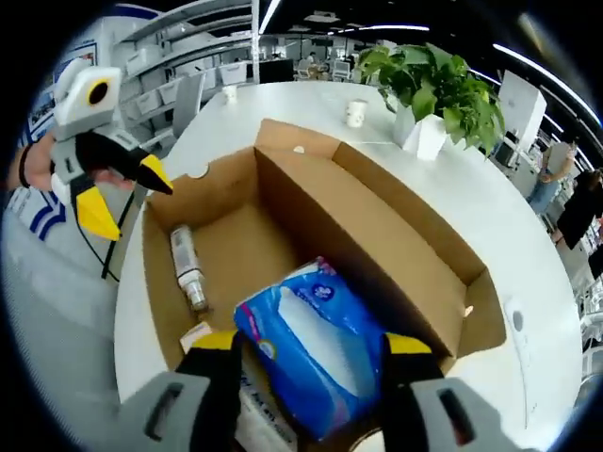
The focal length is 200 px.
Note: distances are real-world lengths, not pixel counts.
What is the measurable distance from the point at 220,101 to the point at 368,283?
109.1 centimetres

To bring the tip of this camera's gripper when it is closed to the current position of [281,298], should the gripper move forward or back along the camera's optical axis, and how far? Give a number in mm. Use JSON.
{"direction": "forward", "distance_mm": 20}

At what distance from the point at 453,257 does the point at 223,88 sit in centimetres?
104.9

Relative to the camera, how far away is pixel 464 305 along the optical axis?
152 mm

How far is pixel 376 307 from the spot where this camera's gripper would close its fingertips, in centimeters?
4.5

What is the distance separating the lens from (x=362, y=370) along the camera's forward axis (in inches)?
4.41

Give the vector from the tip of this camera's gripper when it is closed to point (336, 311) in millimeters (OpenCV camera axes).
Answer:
(9, -4, 14)

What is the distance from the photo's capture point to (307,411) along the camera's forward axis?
0.342ft

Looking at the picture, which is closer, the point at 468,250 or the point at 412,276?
the point at 412,276

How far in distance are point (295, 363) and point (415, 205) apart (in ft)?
0.765

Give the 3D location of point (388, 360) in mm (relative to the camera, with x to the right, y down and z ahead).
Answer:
(34, 52, 72)

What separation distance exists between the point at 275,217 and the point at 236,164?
8.9 centimetres

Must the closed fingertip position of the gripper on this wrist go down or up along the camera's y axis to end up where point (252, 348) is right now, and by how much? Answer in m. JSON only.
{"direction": "down", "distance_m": 0.047}

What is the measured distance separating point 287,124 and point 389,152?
294mm

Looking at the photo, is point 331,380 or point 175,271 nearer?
point 331,380

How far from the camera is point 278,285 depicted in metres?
0.156

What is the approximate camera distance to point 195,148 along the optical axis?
0.414 meters

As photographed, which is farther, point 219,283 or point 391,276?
point 219,283

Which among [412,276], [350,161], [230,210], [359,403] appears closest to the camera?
[359,403]

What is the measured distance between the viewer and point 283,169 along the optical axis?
0.620 ft

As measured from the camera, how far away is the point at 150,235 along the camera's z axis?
6.07 inches

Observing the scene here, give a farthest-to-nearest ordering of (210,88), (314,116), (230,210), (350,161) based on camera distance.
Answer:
(210,88) > (314,116) > (350,161) > (230,210)

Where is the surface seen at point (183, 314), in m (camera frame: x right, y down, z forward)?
(-0.118, 0.067, 0.150)

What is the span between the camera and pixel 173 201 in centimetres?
19.8

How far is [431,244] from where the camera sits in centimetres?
22.7

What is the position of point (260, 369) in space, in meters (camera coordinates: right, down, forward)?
(-0.047, 0.119, 0.155)

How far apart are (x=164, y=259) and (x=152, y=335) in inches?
3.90
